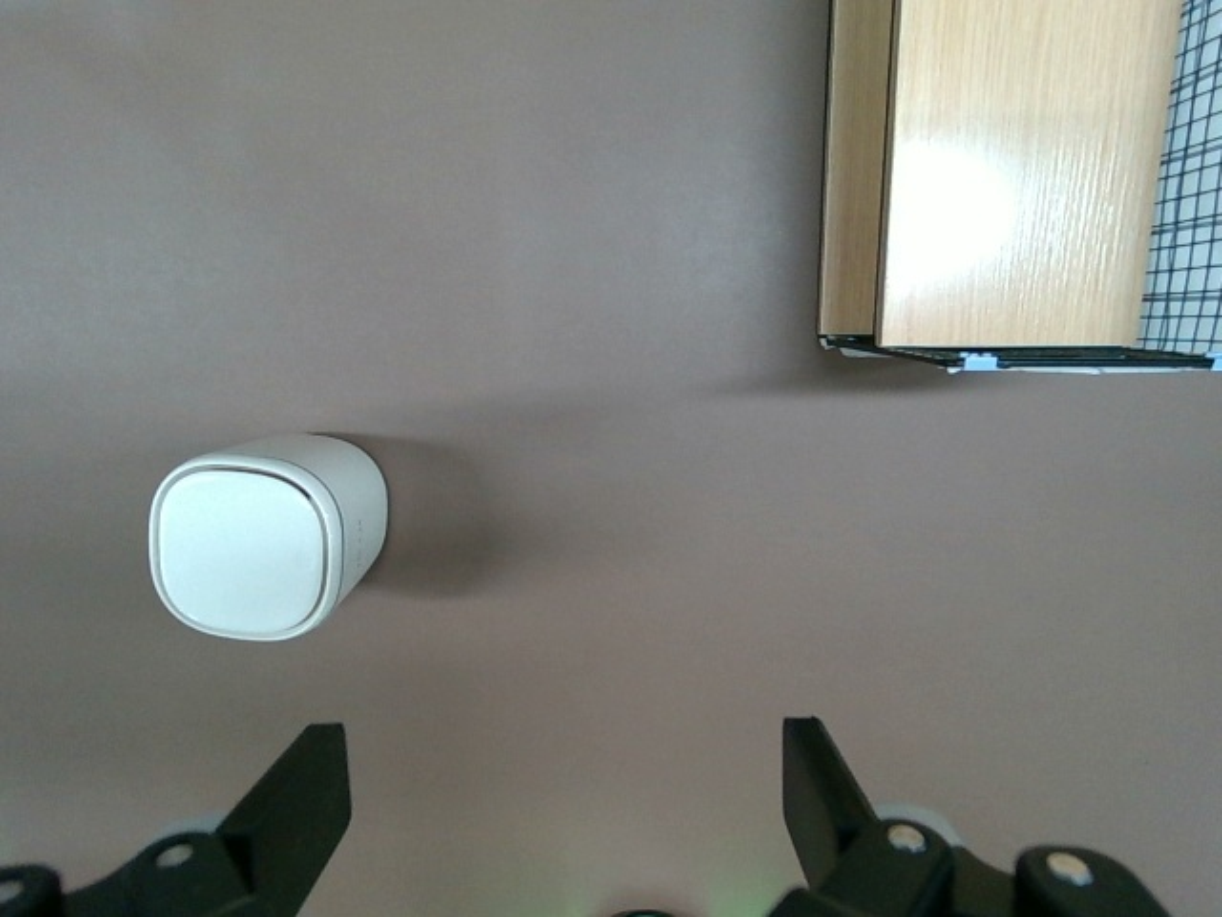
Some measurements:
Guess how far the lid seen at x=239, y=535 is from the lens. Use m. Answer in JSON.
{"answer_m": 0.493}
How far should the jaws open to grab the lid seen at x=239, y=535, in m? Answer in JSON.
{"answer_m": 0.119}
